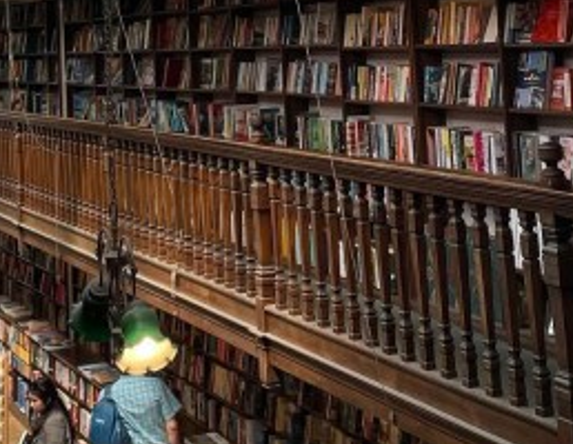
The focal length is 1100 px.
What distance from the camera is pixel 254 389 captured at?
274 inches

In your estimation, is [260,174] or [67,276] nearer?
[260,174]

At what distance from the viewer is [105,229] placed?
632 cm

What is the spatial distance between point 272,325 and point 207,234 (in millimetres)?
723

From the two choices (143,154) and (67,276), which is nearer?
(143,154)

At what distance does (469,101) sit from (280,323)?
61.8 inches

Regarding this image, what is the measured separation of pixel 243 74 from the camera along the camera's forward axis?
24.5ft

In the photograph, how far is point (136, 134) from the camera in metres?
5.88

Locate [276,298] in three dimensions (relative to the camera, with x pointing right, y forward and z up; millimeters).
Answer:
(-46, 4794, -336)

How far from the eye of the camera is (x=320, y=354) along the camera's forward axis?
4.39m

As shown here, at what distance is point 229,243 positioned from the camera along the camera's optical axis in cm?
508

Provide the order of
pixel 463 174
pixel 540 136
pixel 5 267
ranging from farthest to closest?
pixel 5 267
pixel 540 136
pixel 463 174

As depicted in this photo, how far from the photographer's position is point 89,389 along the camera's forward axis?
349 inches

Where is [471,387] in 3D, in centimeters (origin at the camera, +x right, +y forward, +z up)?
(58, 350, -52)

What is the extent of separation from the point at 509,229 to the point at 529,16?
216 centimetres

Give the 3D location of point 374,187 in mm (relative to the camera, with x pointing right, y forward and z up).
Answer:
(308, 3935, 121)

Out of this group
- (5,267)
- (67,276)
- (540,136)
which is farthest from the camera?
(5,267)

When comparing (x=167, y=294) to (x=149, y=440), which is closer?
(x=167, y=294)

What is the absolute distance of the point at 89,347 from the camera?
31.8 feet

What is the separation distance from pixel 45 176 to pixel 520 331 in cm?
471

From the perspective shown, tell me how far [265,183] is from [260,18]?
2.89 metres

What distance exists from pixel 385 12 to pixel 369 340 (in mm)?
2563

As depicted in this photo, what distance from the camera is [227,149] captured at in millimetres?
4965
